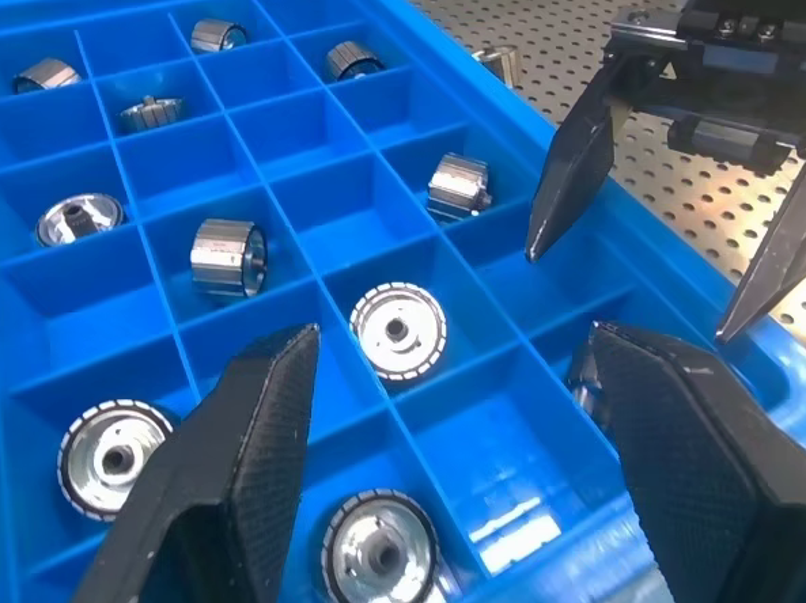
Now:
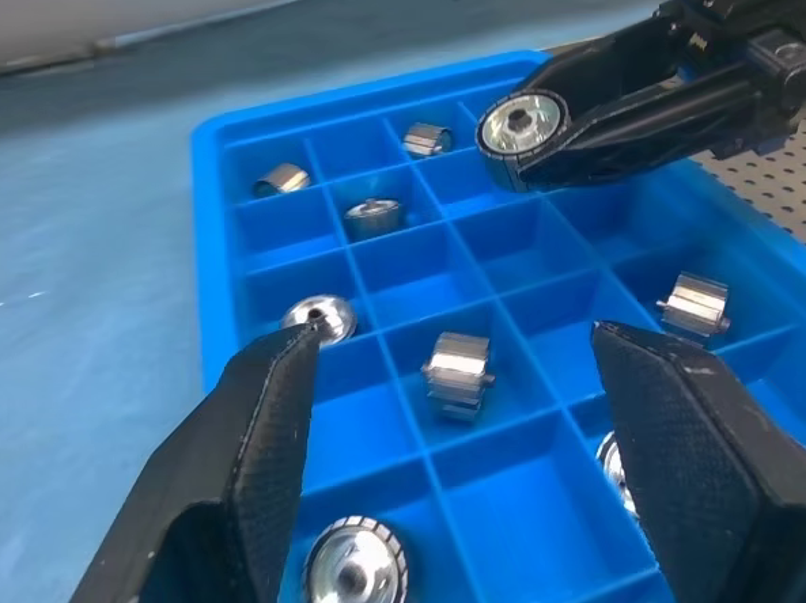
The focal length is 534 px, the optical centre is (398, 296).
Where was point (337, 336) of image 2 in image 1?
[99, 231]
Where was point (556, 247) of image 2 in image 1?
[340, 140]
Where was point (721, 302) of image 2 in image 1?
[480, 178]
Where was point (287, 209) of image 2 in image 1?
[48, 106]
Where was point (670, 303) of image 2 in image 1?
[435, 181]
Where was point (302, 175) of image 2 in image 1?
[69, 71]
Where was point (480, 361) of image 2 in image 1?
[241, 243]
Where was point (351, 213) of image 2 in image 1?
[126, 112]
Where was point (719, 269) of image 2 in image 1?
[484, 151]
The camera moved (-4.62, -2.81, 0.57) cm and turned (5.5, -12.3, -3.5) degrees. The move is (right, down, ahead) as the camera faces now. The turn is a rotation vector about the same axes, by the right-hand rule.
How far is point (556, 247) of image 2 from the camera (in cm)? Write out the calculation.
Same point in image 1: (340, 140)
Lens distortion: small
With the camera's turn undone = (340, 140) rotated by (-5.5, 12.3, 3.5) degrees = (463, 195)
Shift in x = 463 − 556 = -93 px
Pixels from centre = 463 − 398 = 65 px
Depth = (focal length × move right − pixels from centre × move ahead) ÷ shift = (534 × (-4.62) − 65 × 0.57) ÷ (-93) = (-2467.08 − 37.05) ÷ (-93) = -2504.13 ÷ (-93) = 26.9 cm
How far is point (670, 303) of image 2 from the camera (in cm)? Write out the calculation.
Same point in image 1: (435, 181)
Lens distortion: small
With the camera's turn undone = (435, 181) rotated by (-5.5, 12.3, 3.5) degrees = (558, 236)
Shift in x = 558 − 670 = -112 px
Pixels from centre = 558 − 398 = 160 px
Depth = (focal length × move right − pixels from centre × move ahead) ÷ shift = (534 × (-4.62) − 160 × 0.57) ÷ (-112) = (-2467.08 − 91.2) ÷ (-112) = -2558.28 ÷ (-112) = 22.8 cm
